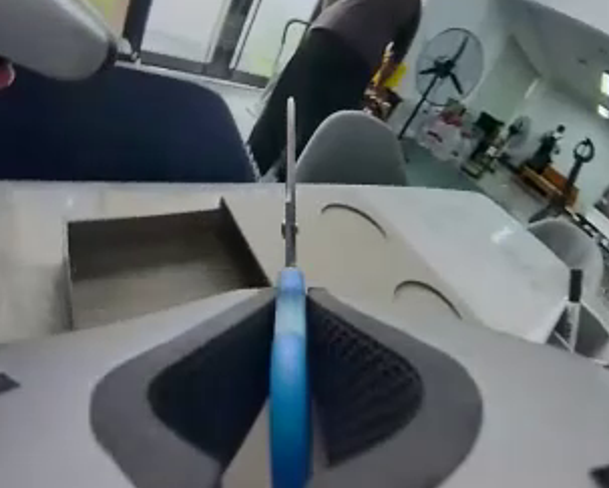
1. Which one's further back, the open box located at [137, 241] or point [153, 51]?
Point [153, 51] is deeper.
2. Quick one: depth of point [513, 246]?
Estimated at 56 centimetres.
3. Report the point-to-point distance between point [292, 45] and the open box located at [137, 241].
Estimated: 274 centimetres.
